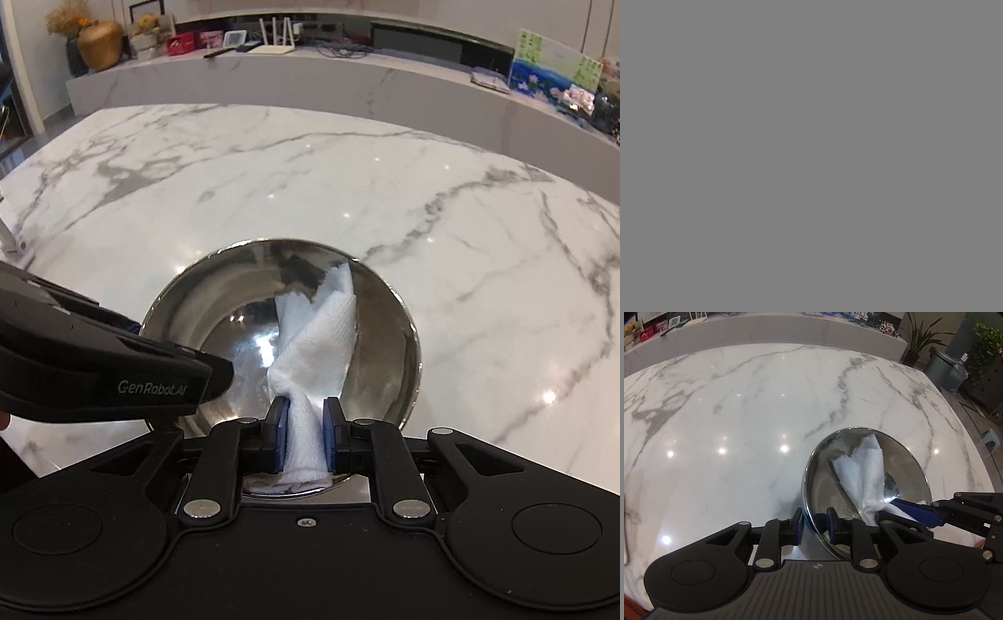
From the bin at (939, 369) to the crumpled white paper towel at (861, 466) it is 1776 mm.
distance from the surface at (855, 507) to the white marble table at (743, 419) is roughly 196 mm
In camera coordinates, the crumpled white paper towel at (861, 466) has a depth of 163 mm.
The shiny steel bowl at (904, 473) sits 168 mm from the camera.
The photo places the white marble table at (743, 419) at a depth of 235 mm.
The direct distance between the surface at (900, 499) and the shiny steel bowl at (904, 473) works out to 28 mm.
